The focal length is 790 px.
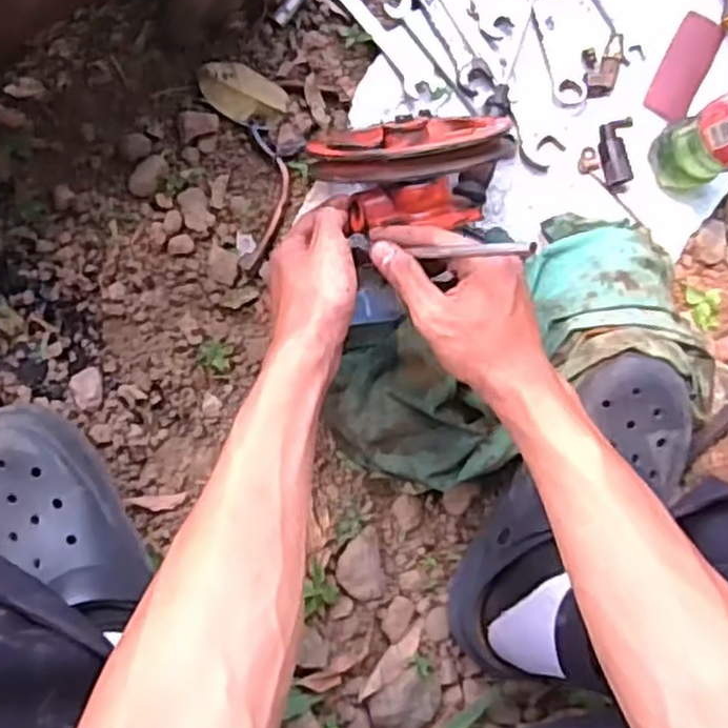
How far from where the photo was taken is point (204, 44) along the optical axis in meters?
0.629

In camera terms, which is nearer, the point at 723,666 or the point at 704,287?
the point at 723,666

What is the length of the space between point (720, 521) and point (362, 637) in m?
0.277

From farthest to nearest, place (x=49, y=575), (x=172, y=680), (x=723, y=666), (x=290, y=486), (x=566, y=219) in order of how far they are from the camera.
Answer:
(x=566, y=219) → (x=49, y=575) → (x=290, y=486) → (x=723, y=666) → (x=172, y=680)

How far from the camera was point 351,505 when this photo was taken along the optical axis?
649 millimetres

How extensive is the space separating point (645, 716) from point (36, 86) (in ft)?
1.958

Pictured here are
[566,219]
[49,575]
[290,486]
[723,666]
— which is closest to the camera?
[723,666]

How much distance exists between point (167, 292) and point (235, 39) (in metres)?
0.218

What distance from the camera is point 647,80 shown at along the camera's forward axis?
67.6 cm

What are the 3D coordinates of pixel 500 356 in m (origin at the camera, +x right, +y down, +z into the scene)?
(0.079, -0.006, 0.464)

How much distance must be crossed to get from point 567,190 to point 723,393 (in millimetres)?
213

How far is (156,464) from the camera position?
62.7 cm

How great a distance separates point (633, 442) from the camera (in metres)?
0.602

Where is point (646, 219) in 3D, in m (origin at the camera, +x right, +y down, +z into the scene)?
(0.243, -0.126, 0.682)

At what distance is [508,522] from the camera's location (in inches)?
23.57

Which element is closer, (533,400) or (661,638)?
(661,638)

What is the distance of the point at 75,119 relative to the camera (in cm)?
62.2

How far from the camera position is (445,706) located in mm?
653

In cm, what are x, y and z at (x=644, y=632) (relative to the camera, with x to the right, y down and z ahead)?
(13.0, 12.3, 38.8)

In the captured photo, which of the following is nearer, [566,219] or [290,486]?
[290,486]

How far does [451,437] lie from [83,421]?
0.281 metres

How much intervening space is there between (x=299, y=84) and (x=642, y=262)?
0.316 metres

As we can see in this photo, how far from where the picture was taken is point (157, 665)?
1.103 ft
